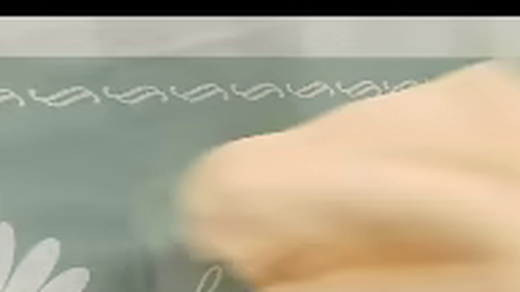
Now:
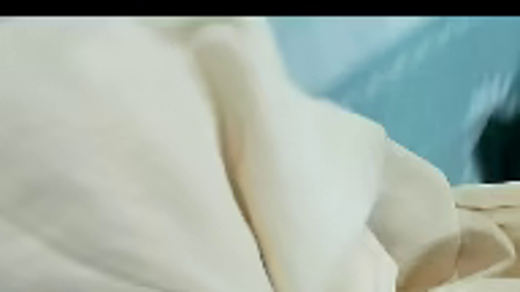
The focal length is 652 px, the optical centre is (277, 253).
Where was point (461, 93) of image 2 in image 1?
out of view
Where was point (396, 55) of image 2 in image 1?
out of view
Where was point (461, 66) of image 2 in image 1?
out of view
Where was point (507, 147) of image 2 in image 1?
out of view
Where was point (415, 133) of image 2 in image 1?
out of view
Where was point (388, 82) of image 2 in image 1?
out of view
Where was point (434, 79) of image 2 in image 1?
out of view
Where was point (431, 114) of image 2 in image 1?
out of view
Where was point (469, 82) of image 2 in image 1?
out of view
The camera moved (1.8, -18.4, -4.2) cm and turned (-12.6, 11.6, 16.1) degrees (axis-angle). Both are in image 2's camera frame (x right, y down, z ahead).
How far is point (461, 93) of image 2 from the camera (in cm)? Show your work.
In image 1: out of view, so can't triangulate
Estimated depth ≈ 58.6 cm
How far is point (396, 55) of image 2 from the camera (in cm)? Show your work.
In image 1: out of view, so can't triangulate
Estimated depth ≈ 52.4 cm
